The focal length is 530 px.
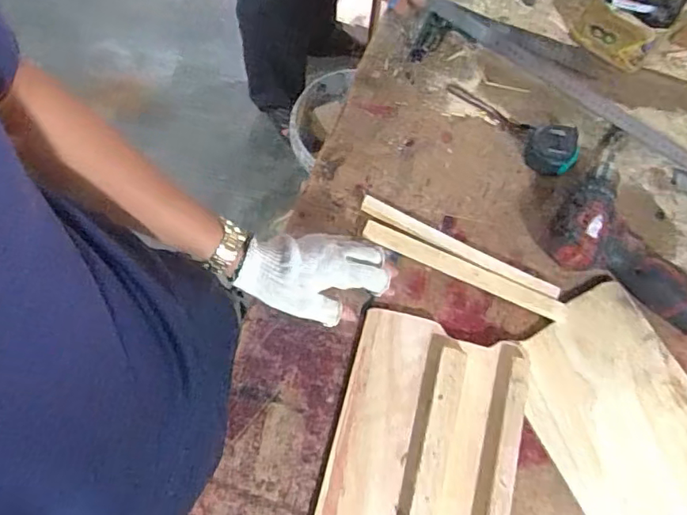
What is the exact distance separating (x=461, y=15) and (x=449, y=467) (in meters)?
0.59

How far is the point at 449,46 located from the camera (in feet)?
2.40

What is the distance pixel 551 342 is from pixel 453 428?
14.7cm

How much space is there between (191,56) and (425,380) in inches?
52.52

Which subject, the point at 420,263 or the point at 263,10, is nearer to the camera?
the point at 420,263

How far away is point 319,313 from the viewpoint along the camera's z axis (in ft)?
1.80

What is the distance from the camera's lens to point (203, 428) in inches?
17.78

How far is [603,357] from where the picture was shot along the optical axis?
1.968 feet

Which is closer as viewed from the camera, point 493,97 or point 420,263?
point 420,263

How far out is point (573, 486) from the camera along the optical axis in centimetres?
56.7

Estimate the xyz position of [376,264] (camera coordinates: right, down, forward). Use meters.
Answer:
(0.035, 0.007, 0.567)

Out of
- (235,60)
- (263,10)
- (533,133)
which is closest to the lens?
(533,133)

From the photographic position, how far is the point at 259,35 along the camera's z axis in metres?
1.26

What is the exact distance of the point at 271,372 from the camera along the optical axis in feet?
1.97

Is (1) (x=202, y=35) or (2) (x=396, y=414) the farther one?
(1) (x=202, y=35)

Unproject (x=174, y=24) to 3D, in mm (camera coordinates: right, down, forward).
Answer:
(-517, -713, 1606)

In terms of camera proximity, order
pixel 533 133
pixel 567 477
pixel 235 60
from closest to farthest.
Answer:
1. pixel 567 477
2. pixel 533 133
3. pixel 235 60

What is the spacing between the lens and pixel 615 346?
604 mm

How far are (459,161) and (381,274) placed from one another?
0.710ft

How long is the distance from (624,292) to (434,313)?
223 millimetres

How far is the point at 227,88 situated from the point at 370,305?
111.8 centimetres

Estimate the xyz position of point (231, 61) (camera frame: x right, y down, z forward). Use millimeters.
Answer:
(-327, -574, 1538)

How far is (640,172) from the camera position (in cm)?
68.2
